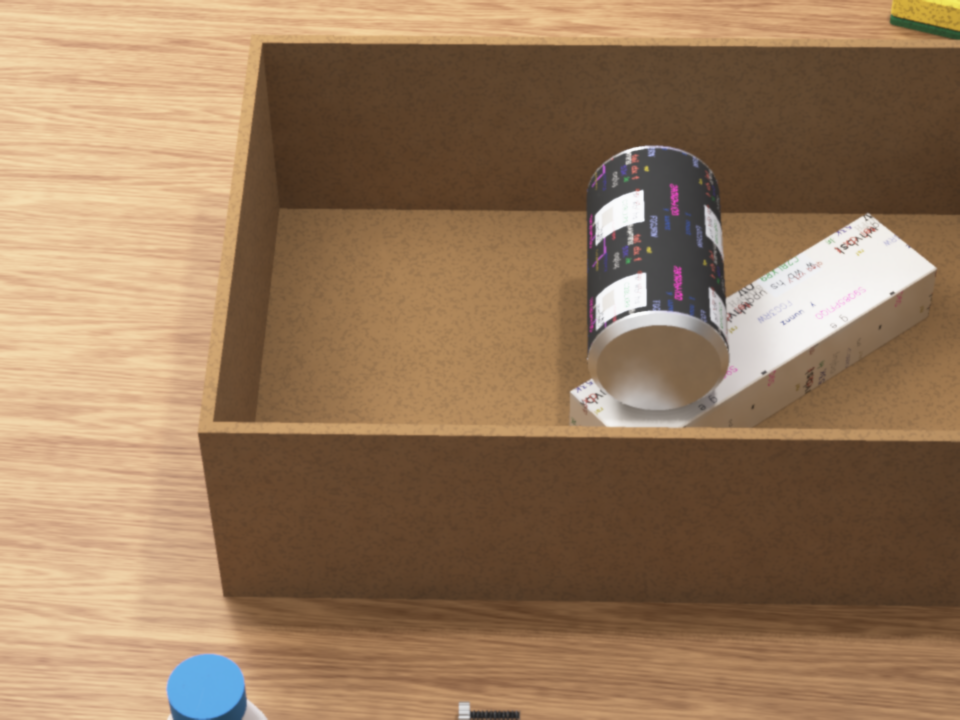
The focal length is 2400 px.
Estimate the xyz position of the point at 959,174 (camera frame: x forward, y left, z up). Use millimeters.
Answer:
(1258, -251, 97)

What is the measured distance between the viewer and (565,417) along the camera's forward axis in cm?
119.0

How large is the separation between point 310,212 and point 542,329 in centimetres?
15.0

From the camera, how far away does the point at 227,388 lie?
1.08 metres

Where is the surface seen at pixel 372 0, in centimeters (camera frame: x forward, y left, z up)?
(140.8, 6.3, 21.1)

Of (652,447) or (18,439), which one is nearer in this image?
(652,447)

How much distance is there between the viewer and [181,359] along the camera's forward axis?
122.3 cm

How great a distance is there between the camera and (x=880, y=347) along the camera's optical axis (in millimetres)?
1218

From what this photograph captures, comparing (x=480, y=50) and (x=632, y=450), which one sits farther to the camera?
(x=480, y=50)

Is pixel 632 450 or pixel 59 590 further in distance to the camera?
pixel 59 590

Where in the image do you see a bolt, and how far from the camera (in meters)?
(484,715), 1.070 meters

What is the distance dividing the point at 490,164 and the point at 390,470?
26.3 centimetres

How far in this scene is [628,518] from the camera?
107.2 centimetres

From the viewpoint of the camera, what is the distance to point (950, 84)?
47.70 inches

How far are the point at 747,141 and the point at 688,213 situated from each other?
114 millimetres

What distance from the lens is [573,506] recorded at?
106.6 cm

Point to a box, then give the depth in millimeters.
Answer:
[795,330], 1177 millimeters

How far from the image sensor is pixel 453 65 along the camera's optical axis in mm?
1211

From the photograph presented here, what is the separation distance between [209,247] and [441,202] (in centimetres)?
12.6
